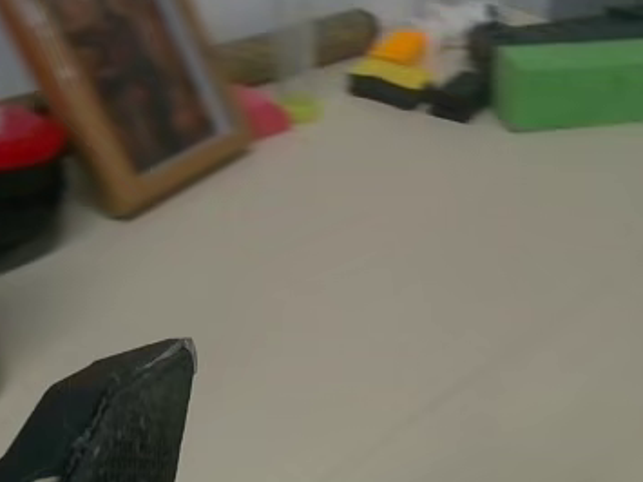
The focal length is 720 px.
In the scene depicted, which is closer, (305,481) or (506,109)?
(305,481)

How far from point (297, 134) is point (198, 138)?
0.313ft

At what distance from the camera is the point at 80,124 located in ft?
1.50

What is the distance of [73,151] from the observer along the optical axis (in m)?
0.47

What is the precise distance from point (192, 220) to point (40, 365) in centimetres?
15.1

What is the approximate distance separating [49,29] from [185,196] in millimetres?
131

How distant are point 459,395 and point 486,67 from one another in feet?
1.30

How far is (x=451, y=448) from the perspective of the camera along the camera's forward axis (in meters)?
0.29

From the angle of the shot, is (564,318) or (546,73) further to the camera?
(546,73)

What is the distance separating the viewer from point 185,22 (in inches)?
20.46

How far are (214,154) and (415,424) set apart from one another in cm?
28.9

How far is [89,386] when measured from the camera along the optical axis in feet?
0.26

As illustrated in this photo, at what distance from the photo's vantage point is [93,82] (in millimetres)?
466

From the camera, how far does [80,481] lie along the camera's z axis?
0.07 metres

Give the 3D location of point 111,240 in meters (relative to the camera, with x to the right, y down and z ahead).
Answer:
(-0.132, 0.000, 0.464)

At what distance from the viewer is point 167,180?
0.50 meters

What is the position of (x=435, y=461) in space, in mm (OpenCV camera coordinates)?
(47, 91, 287)

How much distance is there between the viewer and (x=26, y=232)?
1.390ft

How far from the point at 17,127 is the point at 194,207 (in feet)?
0.40

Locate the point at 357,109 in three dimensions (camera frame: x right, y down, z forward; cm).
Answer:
(3.2, -11.2, 62.3)
